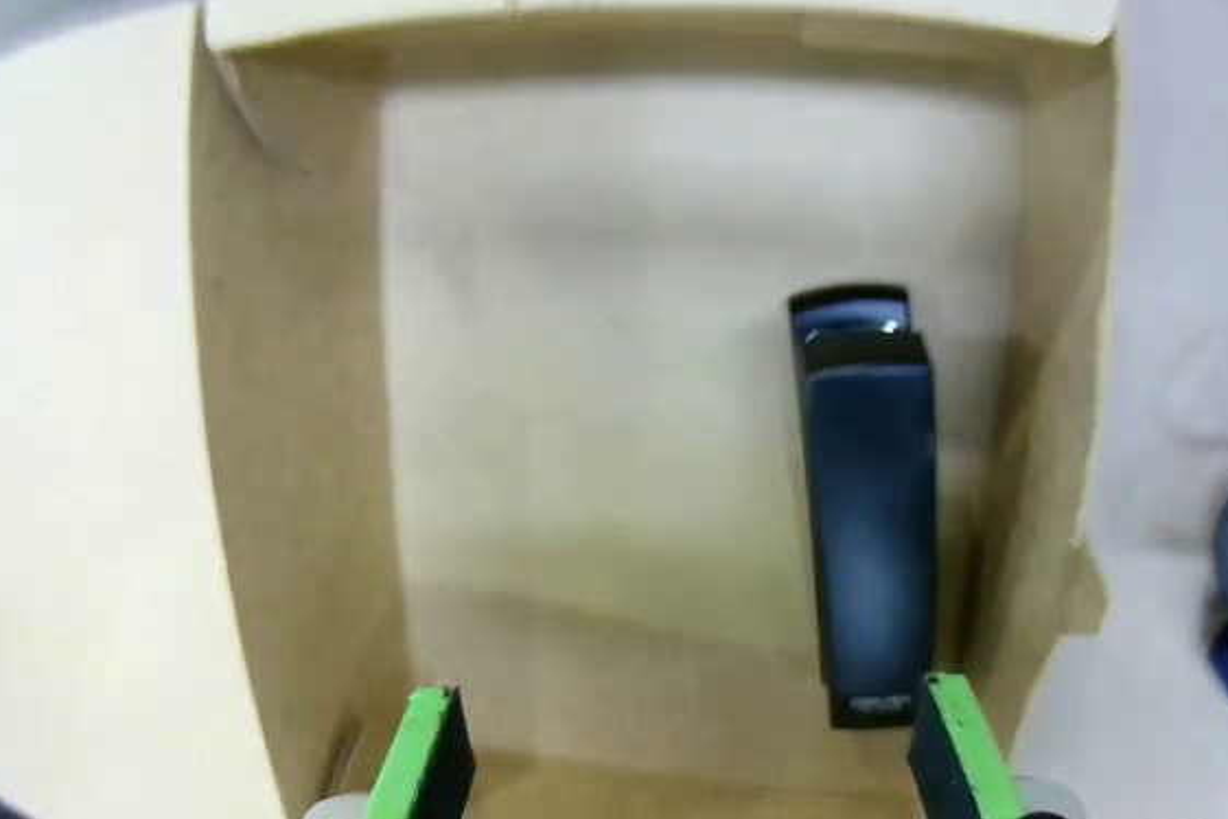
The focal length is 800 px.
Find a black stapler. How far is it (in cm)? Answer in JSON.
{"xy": [863, 375], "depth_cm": 15.6}
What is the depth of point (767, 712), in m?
0.254
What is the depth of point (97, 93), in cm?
13.4
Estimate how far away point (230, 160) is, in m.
0.152
